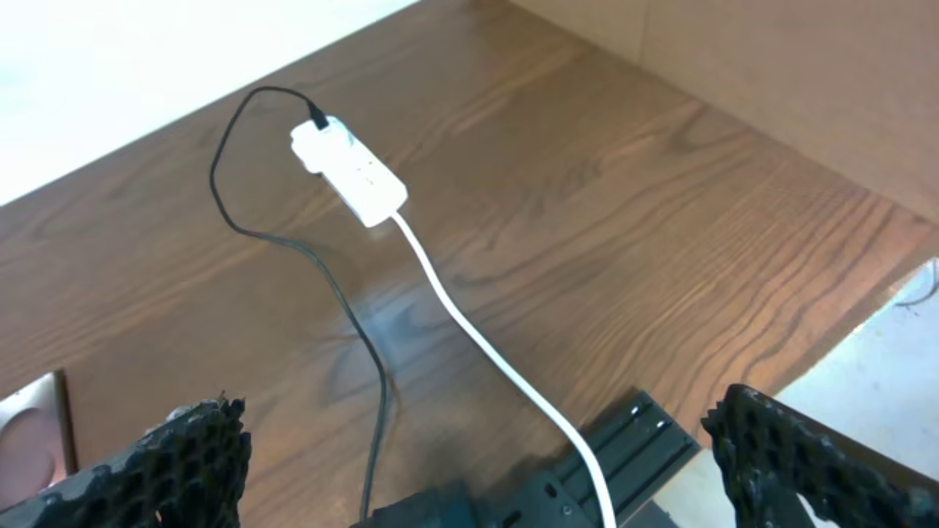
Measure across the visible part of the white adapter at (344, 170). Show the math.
Real size ≈ 6.5 cm
Endpoints: (331, 184), (366, 148)
Size in pixels = √((366 - 331)² + (184 - 148)²) = 50 px
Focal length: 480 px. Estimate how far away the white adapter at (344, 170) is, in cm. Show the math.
Depth = focal length × real size / size in pixels = 480 × 6.5 / 50 = 62.4 cm
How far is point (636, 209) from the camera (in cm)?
52.2
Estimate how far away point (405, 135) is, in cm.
64.5
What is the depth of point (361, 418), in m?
0.429
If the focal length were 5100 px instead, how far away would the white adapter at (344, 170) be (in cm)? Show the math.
Depth = focal length × real size / size in pixels = 5100 × 6.5 / 50 = 663.0 cm
